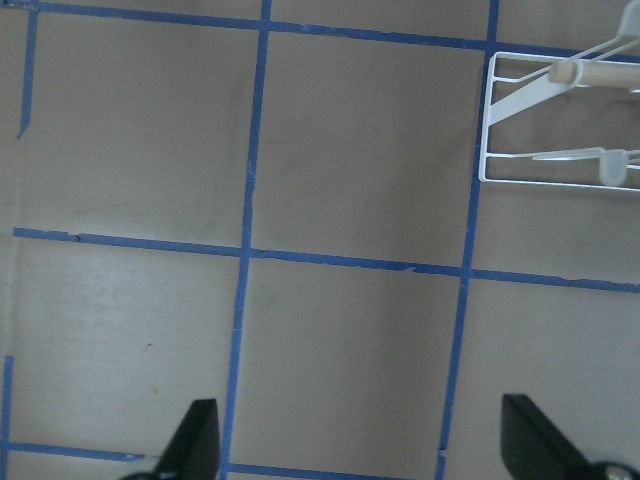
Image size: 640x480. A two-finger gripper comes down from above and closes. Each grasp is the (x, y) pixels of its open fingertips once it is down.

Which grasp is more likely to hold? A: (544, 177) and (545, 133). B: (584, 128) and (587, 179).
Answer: B

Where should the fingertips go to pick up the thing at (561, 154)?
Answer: [[569, 136], [572, 173]]

